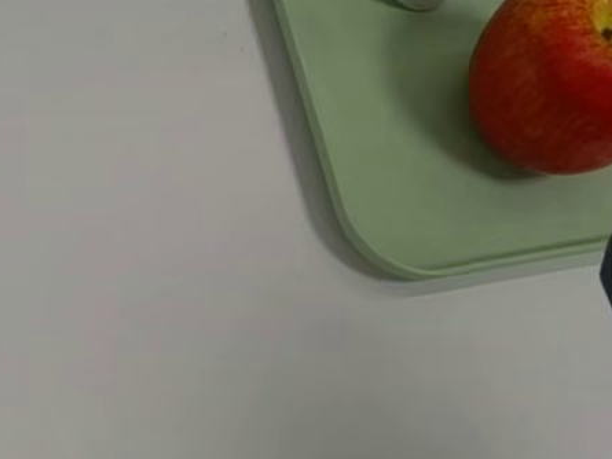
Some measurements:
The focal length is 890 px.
### Is it pixel 600,325 or pixel 172,370 that's farther from the camera?
pixel 600,325

### Need the closer of pixel 200,40 and pixel 87,256 to the camera.
pixel 87,256

### Estimate how far pixel 600,325 lies from pixel 200,40 in the physical scene. Give it in cm. Just the number.
20.2

### quick q: pixel 565,294 under 30cm from the cam? Return a boolean.
False

### How far is pixel 350,202 from me, looking through this camera, in cm? Just the number.
35.6

### What is the depth value of pixel 323,286, in cm? Just the number.
34.1

